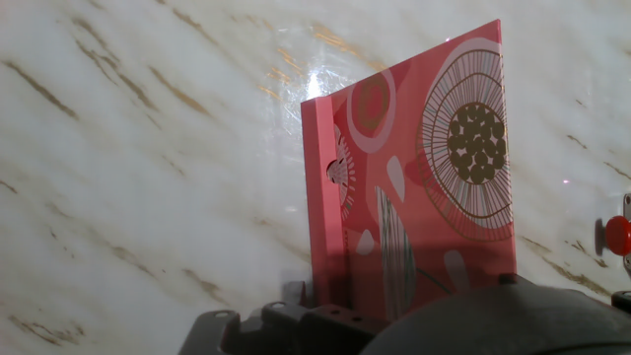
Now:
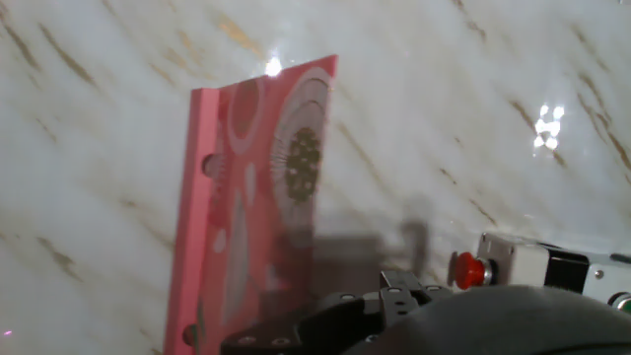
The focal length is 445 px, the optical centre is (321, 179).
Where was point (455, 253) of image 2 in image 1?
[599, 221]
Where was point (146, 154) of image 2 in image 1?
[268, 172]
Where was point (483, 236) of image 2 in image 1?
[627, 197]
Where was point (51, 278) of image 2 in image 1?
[200, 307]
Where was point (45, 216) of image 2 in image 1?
[185, 248]
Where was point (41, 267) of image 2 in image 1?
[189, 298]
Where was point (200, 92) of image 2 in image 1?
[312, 102]
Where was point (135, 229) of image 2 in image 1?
[270, 247]
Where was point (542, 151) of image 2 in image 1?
out of view
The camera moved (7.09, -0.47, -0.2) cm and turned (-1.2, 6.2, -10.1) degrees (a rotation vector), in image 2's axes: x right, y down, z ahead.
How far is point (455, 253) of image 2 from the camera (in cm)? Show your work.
Match in image 1: (599, 221)
Lens distortion: small
With the camera's turn undone = (599, 221) rotated by (1.2, -6.2, 10.1) degrees = (526, 251)
Disparity in x = 526 − 455 = 71 px
Pixels from centre = 526 − 321 = 205 px
Depth = (focal length × move right − pixels from centre × move ahead) / disparity = (445 × 7.09 − 205 × (-0.2)) / 71 = (3155.05 − (-41)) / 71 = 3196.05 / 71 = 45.0 cm
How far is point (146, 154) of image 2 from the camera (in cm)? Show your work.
Match in image 1: (268, 172)
Lens distortion: small
With the camera's turn undone = (268, 172) rotated by (1.2, -6.2, 10.1) degrees = (221, 149)
Disparity in x = 221 − 146 = 75 px
Pixels from centre = 221 − 321 = -100 px
Depth = (focal length × move right − pixels from centre × move ahead) / disparity = (445 × 7.09 − (-100) × (-0.2)) / 75 = (3155.05 − 20) / 75 = 3135.05 / 75 = 41.8 cm
